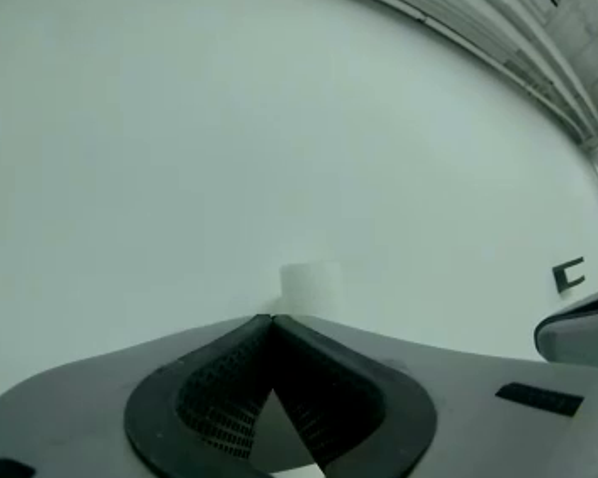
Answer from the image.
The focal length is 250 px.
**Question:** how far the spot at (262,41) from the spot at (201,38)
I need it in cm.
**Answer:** 15 centimeters

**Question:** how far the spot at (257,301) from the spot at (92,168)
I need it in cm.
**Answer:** 29 centimeters

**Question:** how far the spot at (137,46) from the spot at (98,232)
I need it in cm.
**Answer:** 41 centimeters

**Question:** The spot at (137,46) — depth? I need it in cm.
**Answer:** 36 centimeters

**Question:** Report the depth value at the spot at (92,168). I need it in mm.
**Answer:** 275 millimeters

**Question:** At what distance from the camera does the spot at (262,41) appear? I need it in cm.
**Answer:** 50 centimeters

